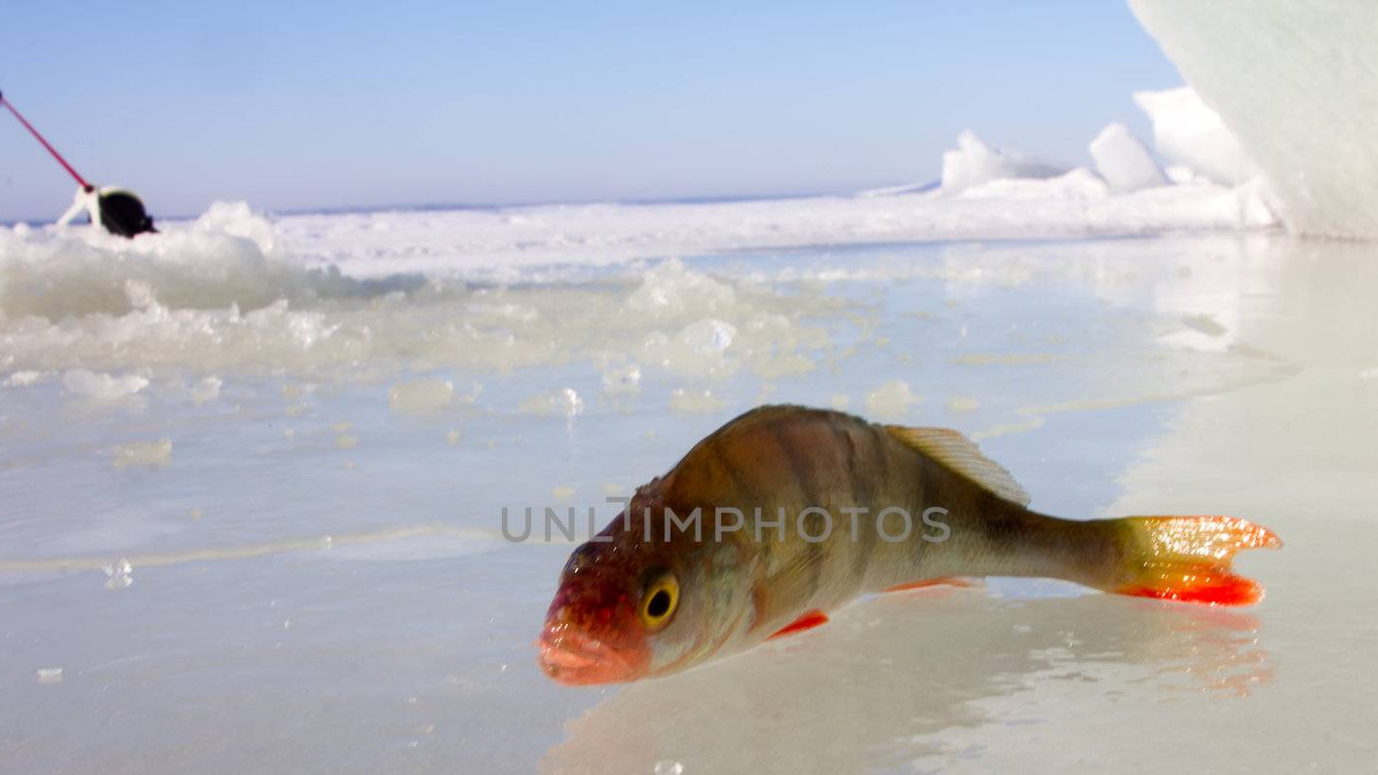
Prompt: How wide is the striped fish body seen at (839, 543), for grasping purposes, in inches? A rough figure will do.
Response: 2 in

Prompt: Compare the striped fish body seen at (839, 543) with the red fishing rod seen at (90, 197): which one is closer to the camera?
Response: The striped fish body

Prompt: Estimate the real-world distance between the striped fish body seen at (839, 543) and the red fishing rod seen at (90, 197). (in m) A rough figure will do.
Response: 2.44 m

